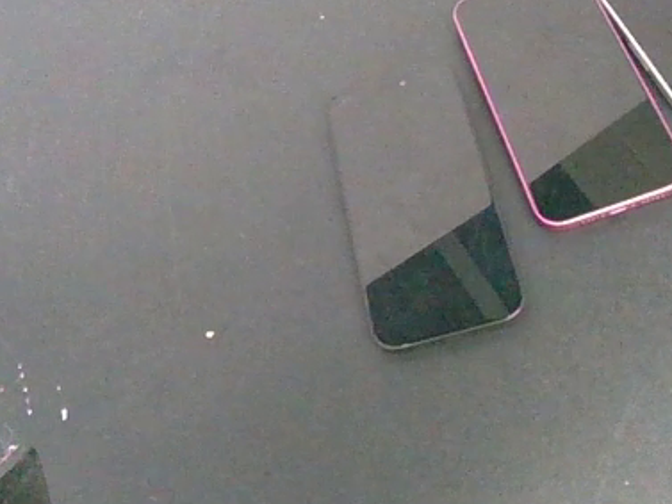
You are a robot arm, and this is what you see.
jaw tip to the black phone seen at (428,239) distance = 24.1 cm
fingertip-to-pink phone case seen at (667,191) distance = 26.1 cm
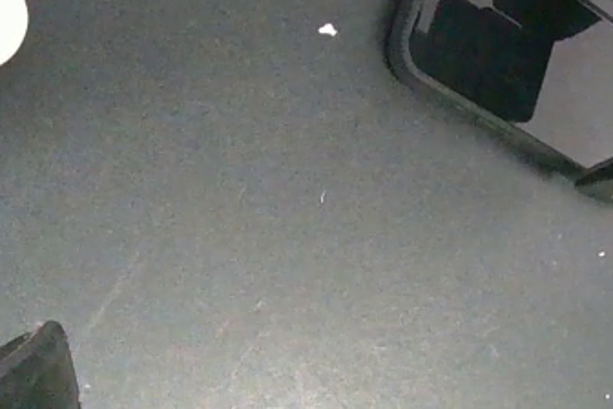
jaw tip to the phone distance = 21.3 cm
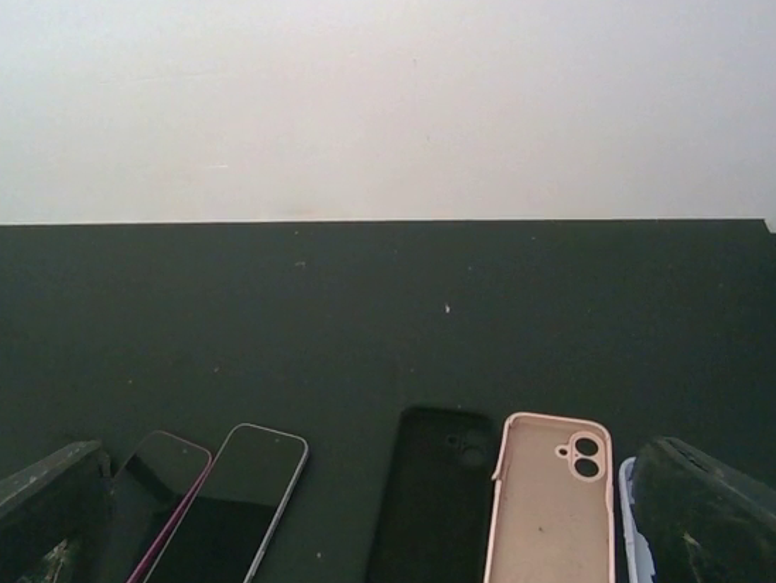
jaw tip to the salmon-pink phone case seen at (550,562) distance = 32.0 cm
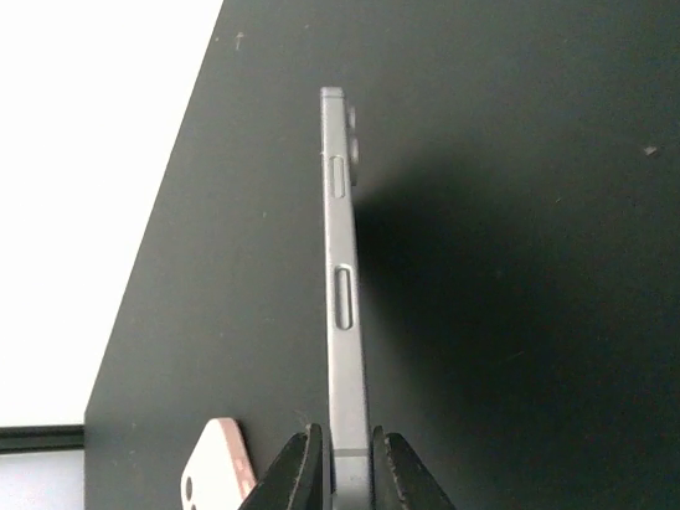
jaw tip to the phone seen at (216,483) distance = 19.7 cm
